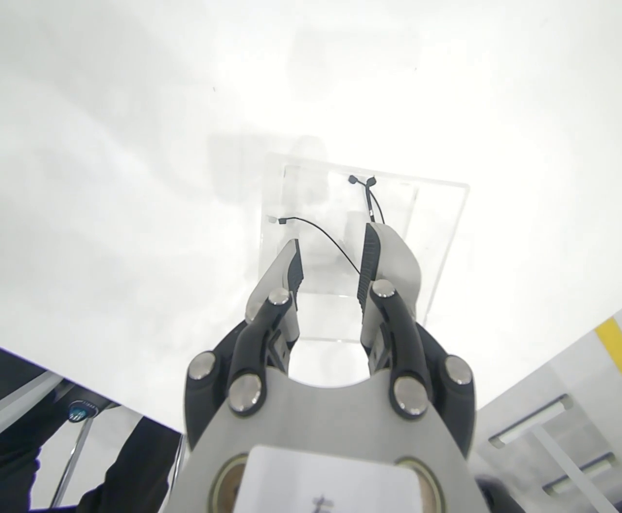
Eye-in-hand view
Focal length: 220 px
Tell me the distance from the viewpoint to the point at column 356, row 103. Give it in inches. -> The camera is 4.8 in from the point at column 356, row 103.
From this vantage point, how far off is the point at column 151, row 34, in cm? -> Around 10.7 cm.
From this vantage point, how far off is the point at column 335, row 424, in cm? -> About 5.3 cm from the camera.
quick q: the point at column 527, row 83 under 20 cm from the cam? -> Yes.
